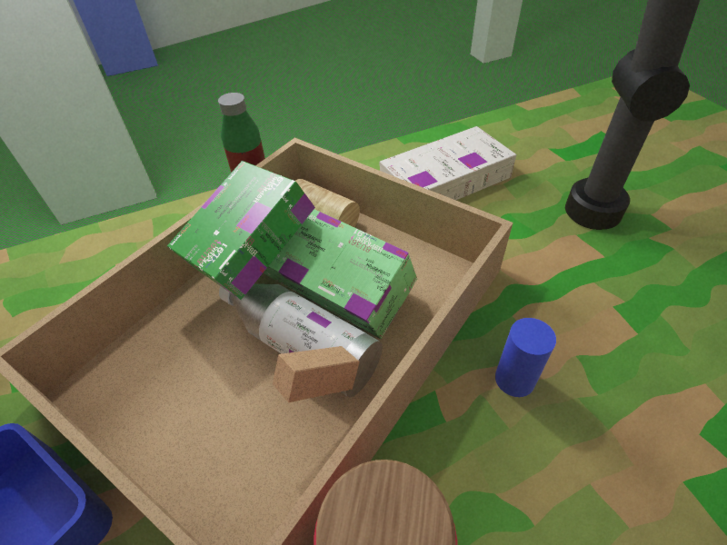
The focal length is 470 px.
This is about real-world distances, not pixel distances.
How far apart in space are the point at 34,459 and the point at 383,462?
13.27 inches

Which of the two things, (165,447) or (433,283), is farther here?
(433,283)

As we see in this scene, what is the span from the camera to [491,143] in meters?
0.652

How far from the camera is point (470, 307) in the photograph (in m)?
0.489

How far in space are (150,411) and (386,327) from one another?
0.782ft

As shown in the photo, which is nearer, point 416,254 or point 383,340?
point 383,340

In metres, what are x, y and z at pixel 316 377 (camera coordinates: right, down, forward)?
(-0.036, 0.081, 0.360)

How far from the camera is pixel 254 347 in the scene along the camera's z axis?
0.482 m

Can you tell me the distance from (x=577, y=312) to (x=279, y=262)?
319 millimetres

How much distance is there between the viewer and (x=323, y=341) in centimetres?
41.8

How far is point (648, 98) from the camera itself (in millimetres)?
459

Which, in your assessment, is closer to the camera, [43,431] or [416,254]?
[43,431]

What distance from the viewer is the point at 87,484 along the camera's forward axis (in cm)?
39.9

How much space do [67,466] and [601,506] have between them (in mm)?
443

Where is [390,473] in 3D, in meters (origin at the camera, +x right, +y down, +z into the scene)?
(0.015, 0.113, 0.265)

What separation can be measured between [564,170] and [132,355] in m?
0.602

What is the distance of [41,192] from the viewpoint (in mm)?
1725

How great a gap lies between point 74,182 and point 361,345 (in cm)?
176.3

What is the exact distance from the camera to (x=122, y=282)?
47.0 cm

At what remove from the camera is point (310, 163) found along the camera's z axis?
61.3 centimetres

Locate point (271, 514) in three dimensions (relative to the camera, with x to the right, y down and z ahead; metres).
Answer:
(-0.074, 0.194, 0.376)
